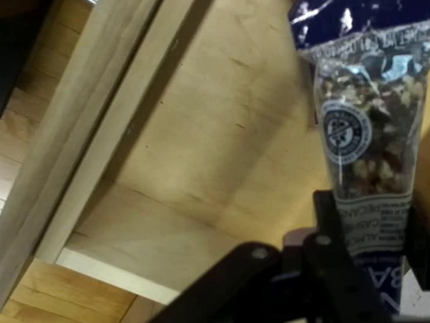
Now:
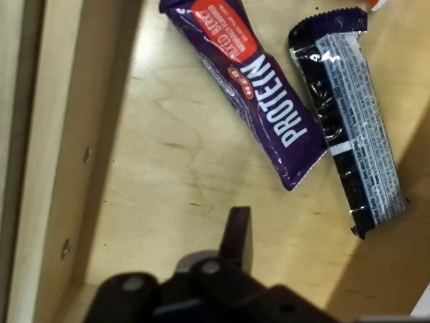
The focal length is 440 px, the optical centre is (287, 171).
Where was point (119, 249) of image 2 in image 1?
[158, 154]
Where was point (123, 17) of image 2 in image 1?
out of view
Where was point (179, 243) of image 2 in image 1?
[215, 160]
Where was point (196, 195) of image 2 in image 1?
[244, 117]
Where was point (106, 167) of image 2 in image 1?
[172, 69]
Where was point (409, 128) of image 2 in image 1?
out of view
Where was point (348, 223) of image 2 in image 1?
hidden
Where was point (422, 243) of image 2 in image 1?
hidden
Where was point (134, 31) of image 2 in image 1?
out of view
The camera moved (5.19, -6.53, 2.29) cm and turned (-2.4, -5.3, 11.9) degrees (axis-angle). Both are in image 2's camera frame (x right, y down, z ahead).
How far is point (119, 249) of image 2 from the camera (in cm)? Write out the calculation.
Match in image 1: (158, 154)
Lens distortion: small
With the camera's turn undone = (158, 154) rotated by (2.4, 5.3, -11.9) degrees = (198, 158)
Disparity in y = 158 - 249 = -91 px
Pixels from centre = 158 - 171 = -13 px
Depth = (focal length * move down - pixels from centre * move ahead) / disparity = (440 * (-6.53) - (-13) * 2.29) / (-91) = (-2873.2 - (-29.77)) / (-91) = -2843.43 / (-91) = 31.2 cm
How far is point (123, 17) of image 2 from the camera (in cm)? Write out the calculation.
Match in image 1: out of view, so can't triangulate
Depth ≈ 24.3 cm
